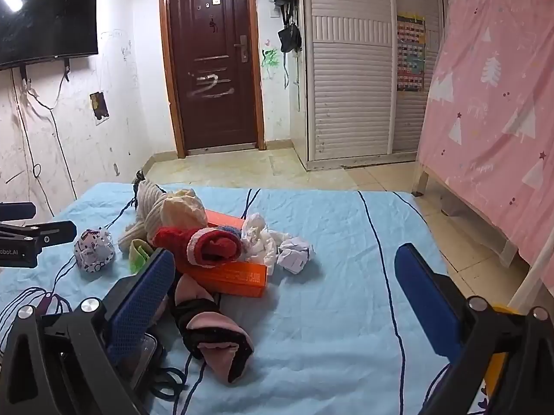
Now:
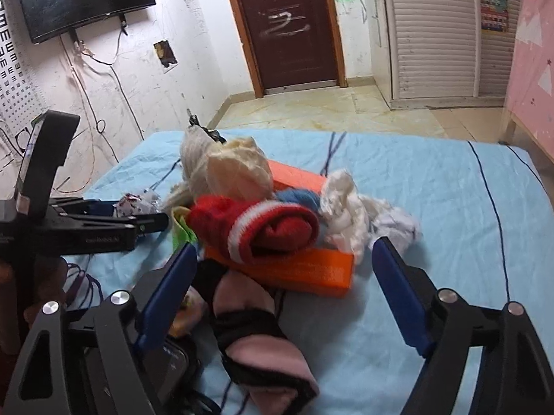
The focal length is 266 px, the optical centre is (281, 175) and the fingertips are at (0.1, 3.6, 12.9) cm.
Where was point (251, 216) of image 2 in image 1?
[201, 234]
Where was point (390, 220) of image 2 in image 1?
[291, 244]
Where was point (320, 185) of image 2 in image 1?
[241, 224]
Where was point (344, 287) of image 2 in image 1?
[261, 286]
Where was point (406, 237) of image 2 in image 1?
[302, 254]
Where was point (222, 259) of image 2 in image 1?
[180, 264]
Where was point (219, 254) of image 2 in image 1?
[179, 259]
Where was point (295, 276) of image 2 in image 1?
[226, 278]
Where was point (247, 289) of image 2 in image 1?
[197, 286]
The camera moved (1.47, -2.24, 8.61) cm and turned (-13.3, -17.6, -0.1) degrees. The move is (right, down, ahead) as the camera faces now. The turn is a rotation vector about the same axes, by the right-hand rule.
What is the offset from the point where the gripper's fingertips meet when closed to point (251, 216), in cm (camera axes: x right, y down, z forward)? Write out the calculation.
Match in image 1: (201, 234)
Lens distortion: too large to triangulate
Estimated depth ≈ 13.1 cm
Right of the camera = (x − centre x) × depth ÷ focal length = (251 − 281) × 13.1 ÷ 266 = -1.5 cm
Down from the camera = (y − centre y) × depth ÷ focal length = (216 − 175) × 13.1 ÷ 266 = 2.0 cm
Offset = (right, down, depth) − fingertips = (-1.5, 2.0, 13.1) − (0.1, 3.6, 12.9) = (-1.6, -1.6, 0.2) cm
Between the fingers? maybe
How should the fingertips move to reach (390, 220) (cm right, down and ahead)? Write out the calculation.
Match in image 1: (291, 244)
Lens distortion: small
Corrected for the turn = (291, 244) rotated by (13.3, 17.6, 0.1) degrees = (375, 183)
Shift in y = 183 − 220 = -37 px
Pixels from centre = 183 − 175 = 8 px
Depth = (focal length × move down − pixels from centre × move ahead) ÷ shift = (266 × (-2.24) − 8 × 8.61) ÷ (-37) = (-595.84 − 68.88) ÷ (-37) = -664.72 ÷ (-37) = 18.0 cm
Right of the camera ≈ 8.0 cm
Down from the camera ≈ 3.3 cm
Offset = (right, down, depth) − fingertips = (8.0, 3.3, 18.0) − (0.1, 3.6, 12.9) = (7.9, -0.3, 5.1) cm
Between the fingers? no
